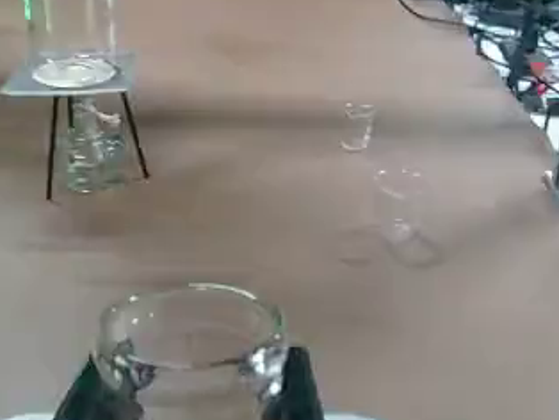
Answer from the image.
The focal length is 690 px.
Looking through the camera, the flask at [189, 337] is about 15.2 cm away.
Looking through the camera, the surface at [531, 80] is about 106.3 cm away.
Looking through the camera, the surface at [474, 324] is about 59.8 cm away.
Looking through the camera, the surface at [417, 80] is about 106.2 cm away.
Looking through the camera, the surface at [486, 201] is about 76.6 cm away.
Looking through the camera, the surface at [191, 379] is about 13.2 cm away.
